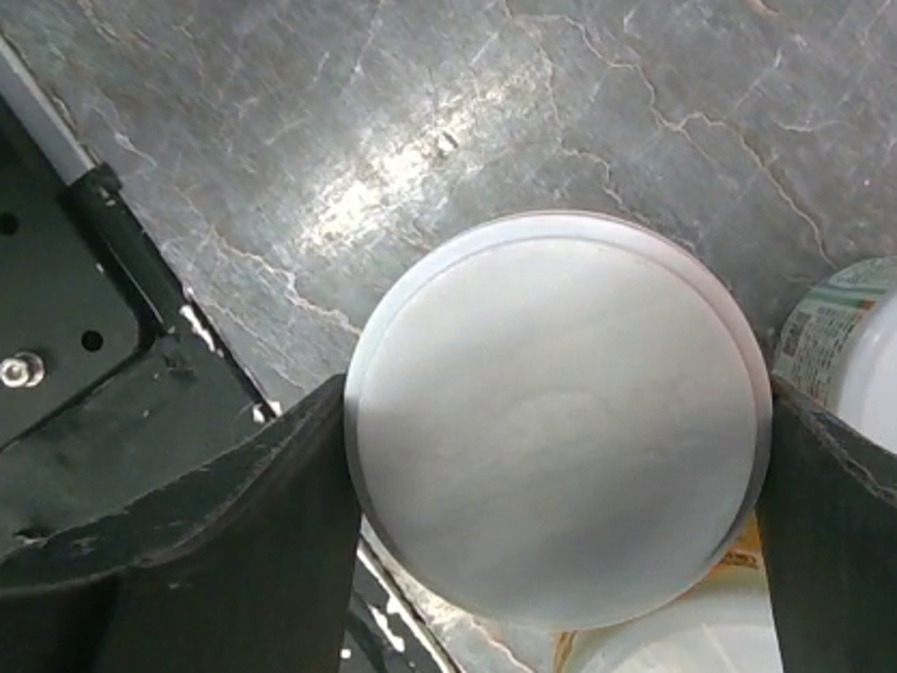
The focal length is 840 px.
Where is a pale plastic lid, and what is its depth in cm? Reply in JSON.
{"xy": [560, 405], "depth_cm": 12.9}
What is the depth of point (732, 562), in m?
0.172
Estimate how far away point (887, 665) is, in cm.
8.5
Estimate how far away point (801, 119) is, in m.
0.238
